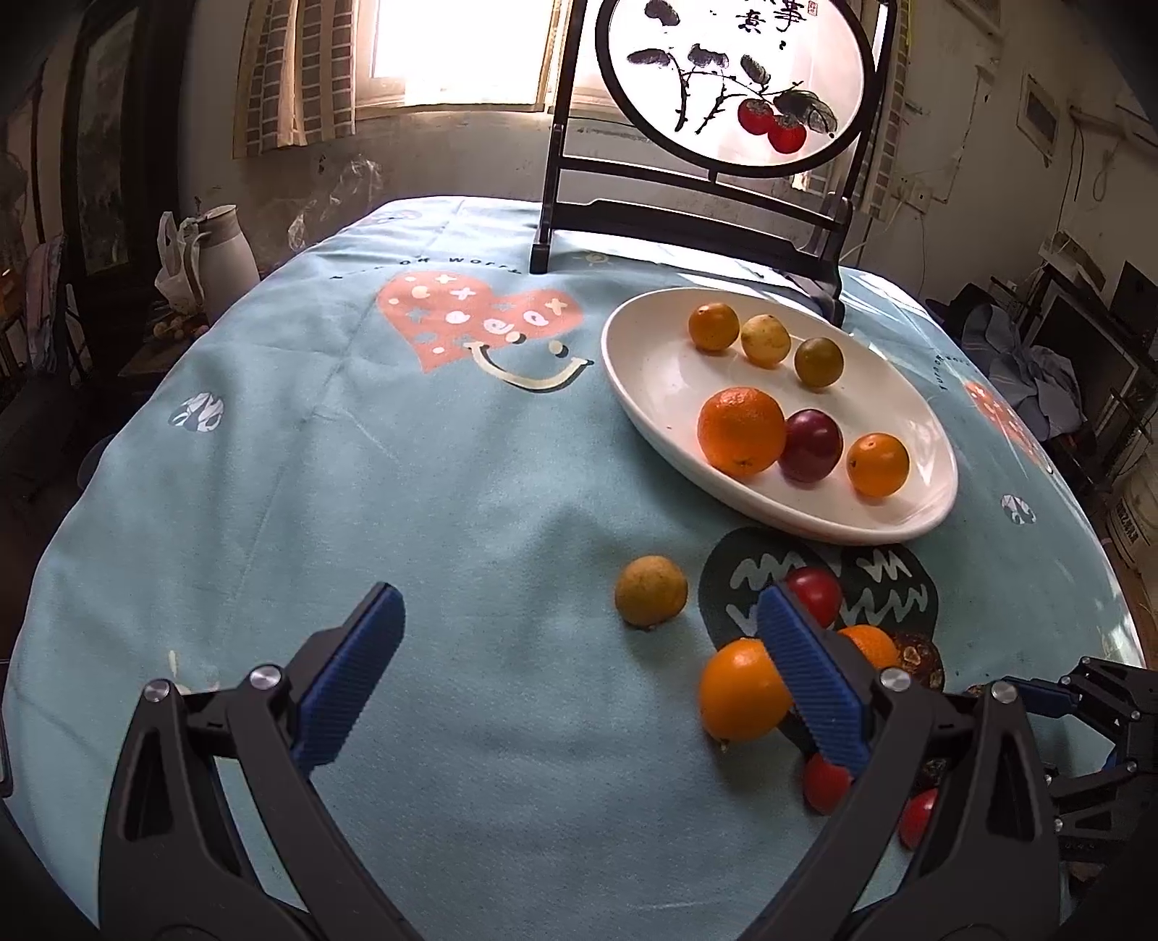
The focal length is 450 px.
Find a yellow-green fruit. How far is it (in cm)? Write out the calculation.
Location: (649, 591)
Opposite edges: (615, 607), (683, 573)
Apparent span = sqrt((683 - 615)**2 + (607 - 573)**2) = 76 px
Actual span ~ 2.8 cm
Depth = focal length * actual span / apparent span = 450 * 2.8 / 76 = 16.6 cm
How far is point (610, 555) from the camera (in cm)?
18.3
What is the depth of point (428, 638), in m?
0.146
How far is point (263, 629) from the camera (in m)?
0.132
